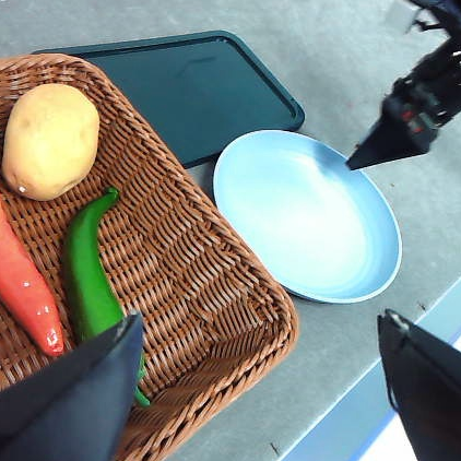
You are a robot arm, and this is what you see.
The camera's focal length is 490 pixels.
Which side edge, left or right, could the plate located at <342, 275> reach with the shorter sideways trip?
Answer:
right
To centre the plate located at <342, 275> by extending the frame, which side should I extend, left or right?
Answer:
right
